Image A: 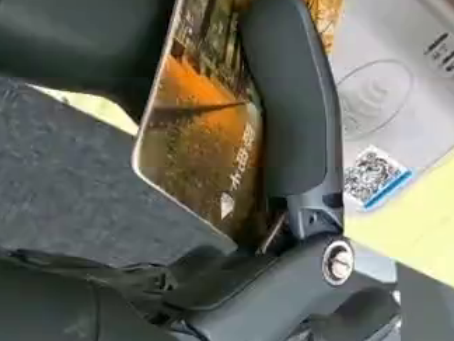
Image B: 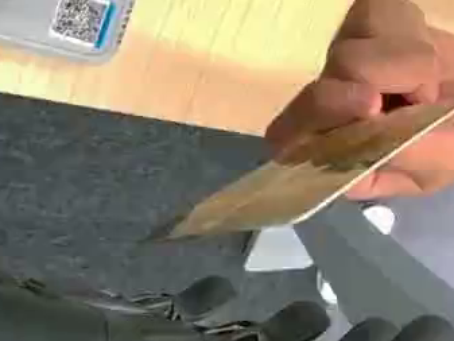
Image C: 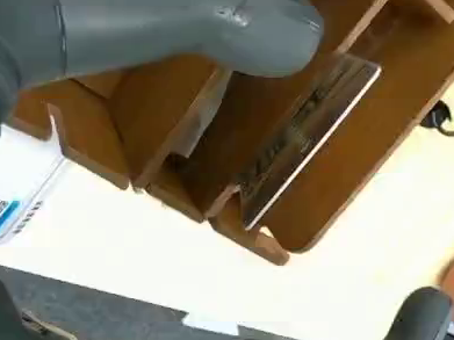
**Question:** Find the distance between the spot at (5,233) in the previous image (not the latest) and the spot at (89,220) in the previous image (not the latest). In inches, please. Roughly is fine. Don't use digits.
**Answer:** six inches

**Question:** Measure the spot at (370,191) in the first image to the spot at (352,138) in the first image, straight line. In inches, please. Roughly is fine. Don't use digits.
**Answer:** one inch

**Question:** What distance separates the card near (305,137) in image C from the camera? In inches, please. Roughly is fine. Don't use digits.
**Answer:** five inches

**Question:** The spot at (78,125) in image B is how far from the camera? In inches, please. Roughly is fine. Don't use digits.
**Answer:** forty-five inches

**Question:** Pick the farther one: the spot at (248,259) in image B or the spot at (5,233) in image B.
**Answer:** the spot at (248,259) in image B

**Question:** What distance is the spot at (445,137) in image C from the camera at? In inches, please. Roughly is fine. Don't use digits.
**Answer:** fifteen inches

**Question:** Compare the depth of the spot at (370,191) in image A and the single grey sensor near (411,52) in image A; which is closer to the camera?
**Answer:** the single grey sensor near (411,52) in image A

